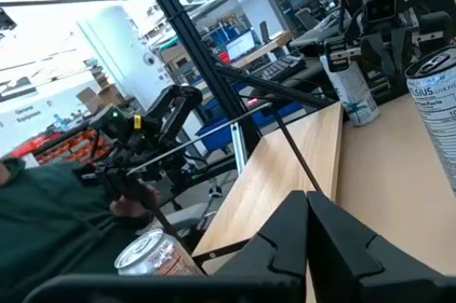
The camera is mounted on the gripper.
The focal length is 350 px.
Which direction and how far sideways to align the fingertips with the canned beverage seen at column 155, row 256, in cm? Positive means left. +12.6
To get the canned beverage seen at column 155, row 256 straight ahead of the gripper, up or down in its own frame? down
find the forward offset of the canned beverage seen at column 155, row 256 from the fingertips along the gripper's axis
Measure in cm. 18.6
